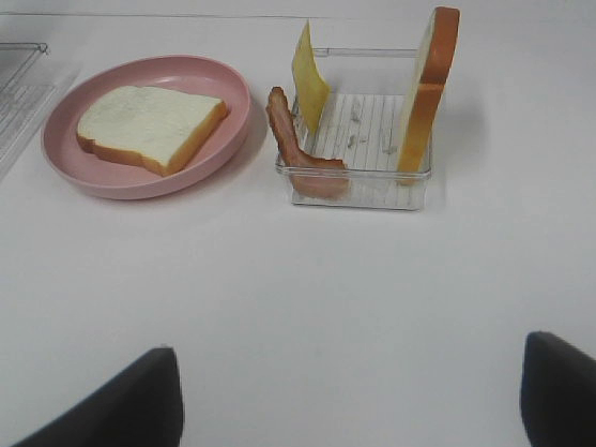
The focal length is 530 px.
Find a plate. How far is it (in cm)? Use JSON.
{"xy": [200, 75], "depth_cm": 60.3}
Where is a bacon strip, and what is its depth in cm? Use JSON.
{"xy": [332, 188], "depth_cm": 46.6}
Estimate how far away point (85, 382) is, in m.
0.39
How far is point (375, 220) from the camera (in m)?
0.47
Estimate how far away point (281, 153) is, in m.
0.46
